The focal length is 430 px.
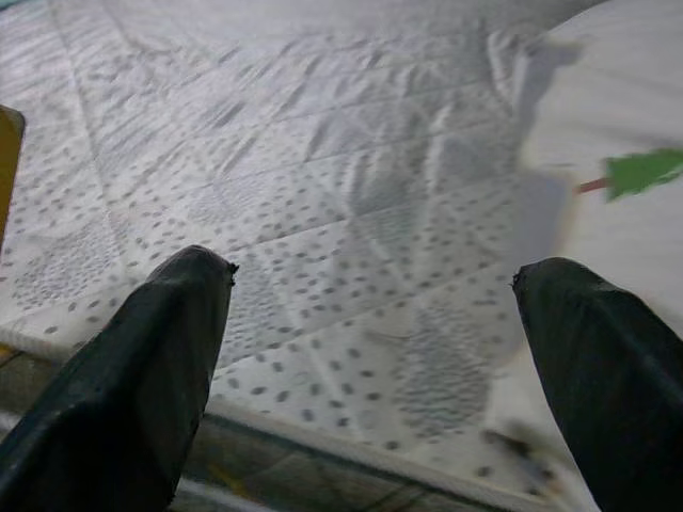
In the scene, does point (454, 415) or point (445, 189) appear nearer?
point (454, 415)

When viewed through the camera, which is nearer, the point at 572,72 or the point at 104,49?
the point at 572,72

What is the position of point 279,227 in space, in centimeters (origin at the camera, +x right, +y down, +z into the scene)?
(-5.6, -2.4, 39.5)

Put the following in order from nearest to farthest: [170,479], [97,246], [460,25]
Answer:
1. [170,479]
2. [97,246]
3. [460,25]

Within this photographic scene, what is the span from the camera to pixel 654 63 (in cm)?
30.8

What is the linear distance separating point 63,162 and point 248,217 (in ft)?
0.76

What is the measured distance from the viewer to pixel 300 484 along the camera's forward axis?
0.877 feet

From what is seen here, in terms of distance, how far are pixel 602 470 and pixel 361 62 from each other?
69.3 cm

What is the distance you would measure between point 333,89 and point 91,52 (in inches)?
15.78

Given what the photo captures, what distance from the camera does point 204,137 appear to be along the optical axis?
0.51m

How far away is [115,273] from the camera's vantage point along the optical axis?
353mm

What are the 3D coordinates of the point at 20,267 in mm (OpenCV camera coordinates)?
(-264, 10, 358)

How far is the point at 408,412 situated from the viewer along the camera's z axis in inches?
10.81

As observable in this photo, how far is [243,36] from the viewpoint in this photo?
746mm

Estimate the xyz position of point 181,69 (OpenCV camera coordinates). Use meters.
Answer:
(-0.237, -0.274, 0.644)

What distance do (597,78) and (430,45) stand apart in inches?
18.22

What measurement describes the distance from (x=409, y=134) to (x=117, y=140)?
34.1cm

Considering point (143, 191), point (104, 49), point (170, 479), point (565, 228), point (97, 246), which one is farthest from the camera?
point (104, 49)

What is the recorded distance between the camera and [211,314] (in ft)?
0.29

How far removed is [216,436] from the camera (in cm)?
27.4

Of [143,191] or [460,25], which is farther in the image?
[460,25]

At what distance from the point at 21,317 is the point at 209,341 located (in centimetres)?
31.4

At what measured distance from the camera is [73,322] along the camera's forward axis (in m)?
0.32
